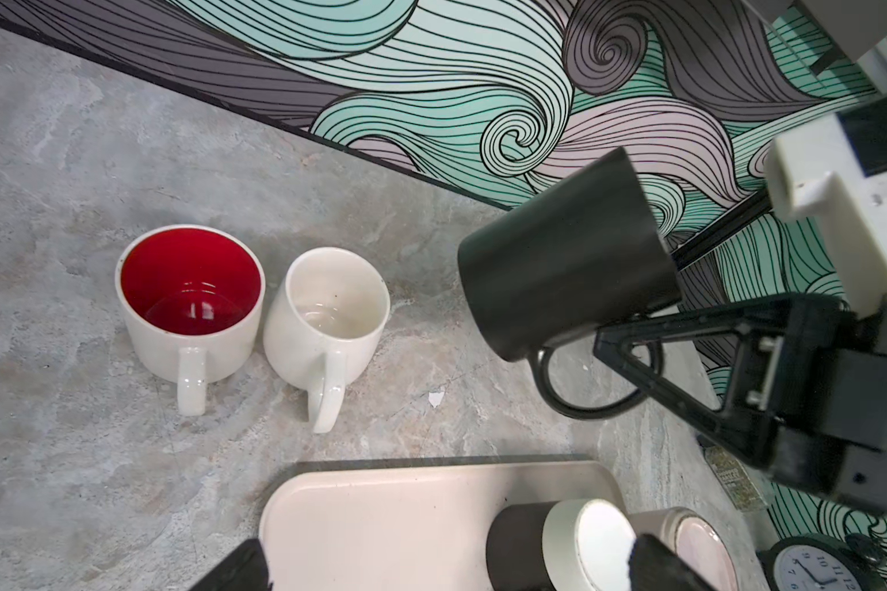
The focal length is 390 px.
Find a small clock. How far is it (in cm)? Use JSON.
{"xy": [829, 588], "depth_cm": 46.9}
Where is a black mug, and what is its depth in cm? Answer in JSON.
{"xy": [568, 268], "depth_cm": 18.6}
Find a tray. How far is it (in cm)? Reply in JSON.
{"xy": [372, 541], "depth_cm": 30.9}
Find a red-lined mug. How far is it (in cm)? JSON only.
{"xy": [188, 275], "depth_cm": 29.8}
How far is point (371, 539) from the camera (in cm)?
30.9
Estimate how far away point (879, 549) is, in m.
0.45
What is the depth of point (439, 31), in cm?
44.8
